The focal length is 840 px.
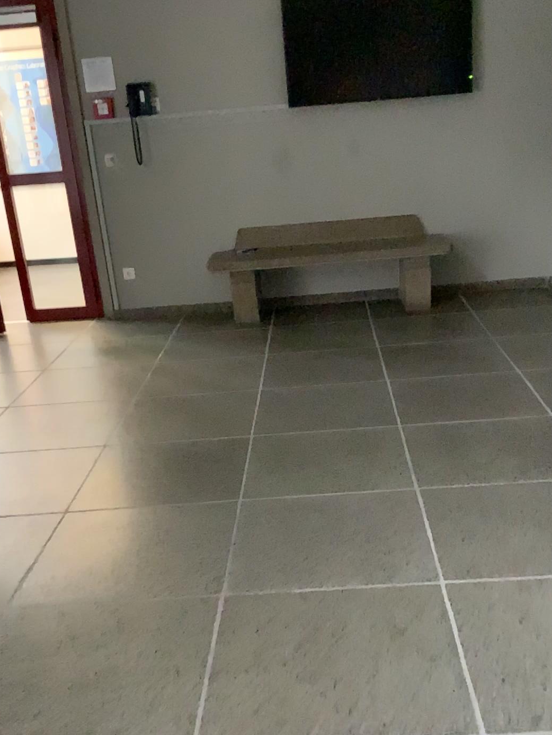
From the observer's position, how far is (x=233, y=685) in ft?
7.15

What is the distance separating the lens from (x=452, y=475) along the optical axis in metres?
3.31

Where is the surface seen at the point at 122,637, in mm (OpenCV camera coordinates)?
(-448, 791, 2435)

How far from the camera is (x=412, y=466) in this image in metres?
3.42

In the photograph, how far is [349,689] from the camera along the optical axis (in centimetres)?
212

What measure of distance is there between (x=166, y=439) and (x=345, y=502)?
1125 millimetres

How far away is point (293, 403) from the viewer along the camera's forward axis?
14.1 feet

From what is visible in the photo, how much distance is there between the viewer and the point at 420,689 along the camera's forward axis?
2096mm

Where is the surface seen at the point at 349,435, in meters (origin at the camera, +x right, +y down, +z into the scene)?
(0.33, 0.31, 3.82)

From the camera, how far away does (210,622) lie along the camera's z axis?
2.48 metres

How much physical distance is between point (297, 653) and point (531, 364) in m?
2.76

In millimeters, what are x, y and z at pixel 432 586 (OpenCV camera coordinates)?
(482, 675, 2555)

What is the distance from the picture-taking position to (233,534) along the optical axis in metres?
3.00

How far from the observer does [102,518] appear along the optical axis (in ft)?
10.5
